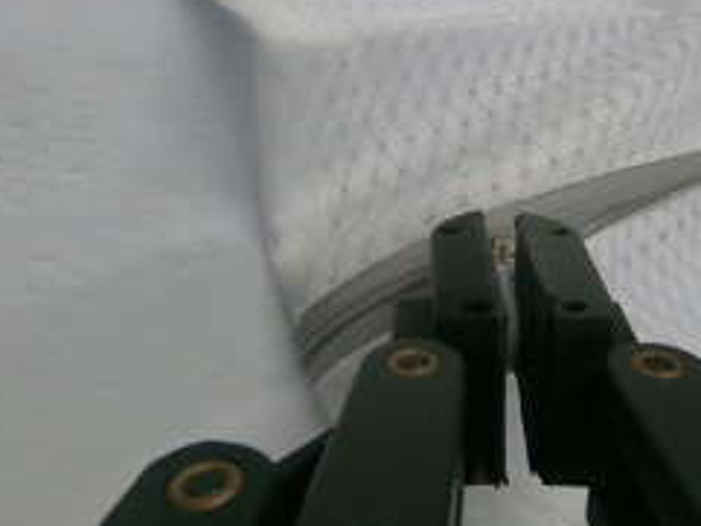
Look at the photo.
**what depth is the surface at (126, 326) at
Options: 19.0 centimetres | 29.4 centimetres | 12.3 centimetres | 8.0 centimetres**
12.3 centimetres

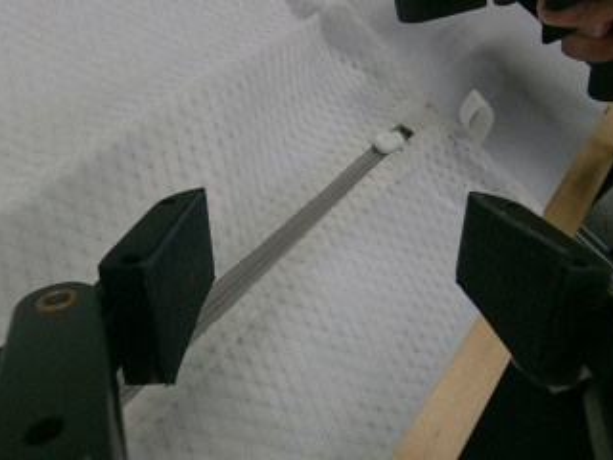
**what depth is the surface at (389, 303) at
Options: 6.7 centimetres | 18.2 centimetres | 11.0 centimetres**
18.2 centimetres

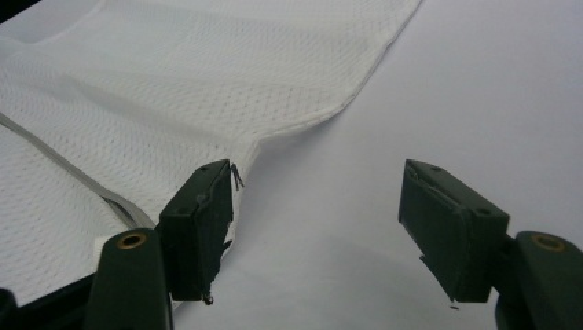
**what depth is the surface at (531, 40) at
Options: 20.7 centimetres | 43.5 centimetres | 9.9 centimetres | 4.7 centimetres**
20.7 centimetres

